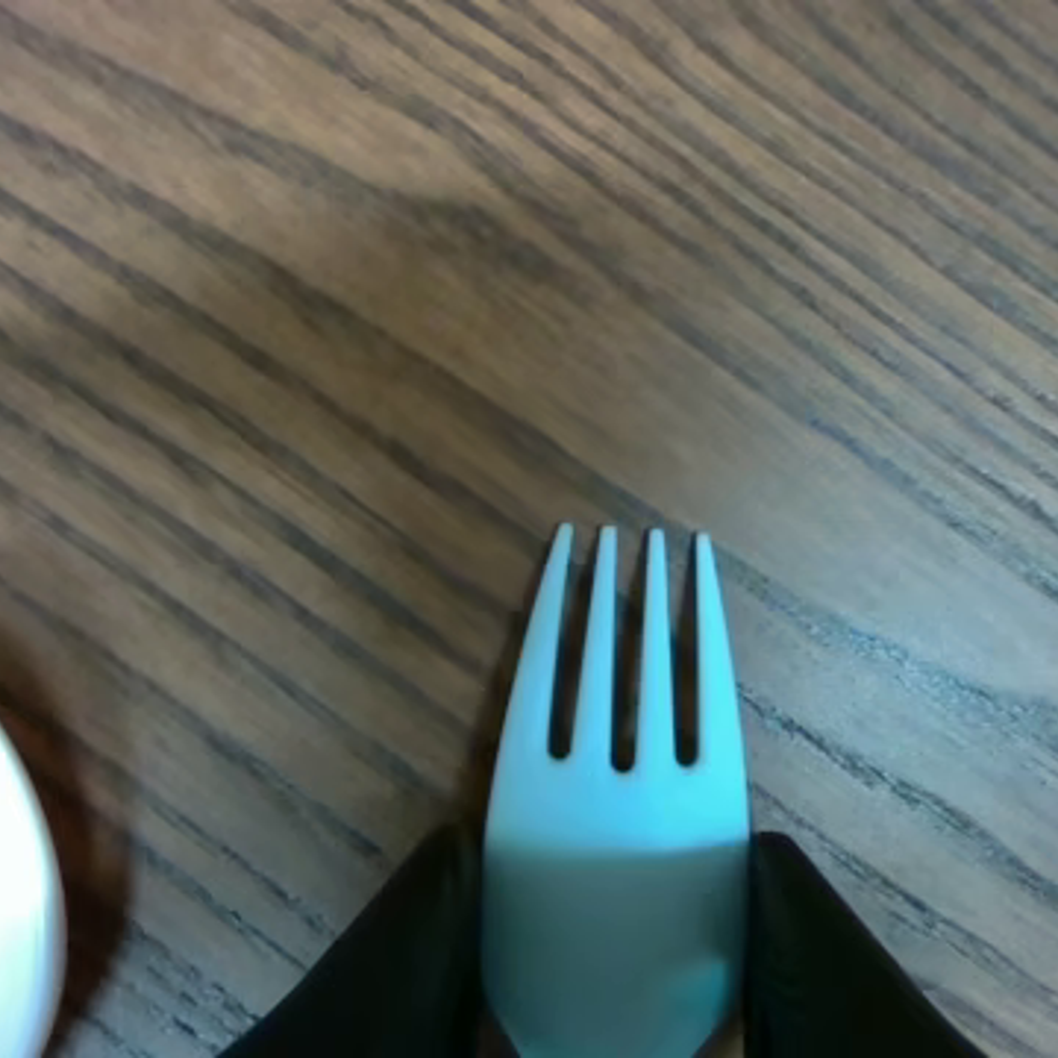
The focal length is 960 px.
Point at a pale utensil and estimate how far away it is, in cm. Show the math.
Location: (612, 868)
Endpoints: (492, 792), (745, 792)
Apparent size = 745 − 492 = 253 px
Actual size ≈ 2.5 cm
Depth = focal length × actual size ÷ apparent size = 960 × 2.5 ÷ 253 = 9.5 cm
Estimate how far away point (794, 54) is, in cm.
10.7
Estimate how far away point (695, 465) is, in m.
0.103
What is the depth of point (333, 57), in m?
0.104
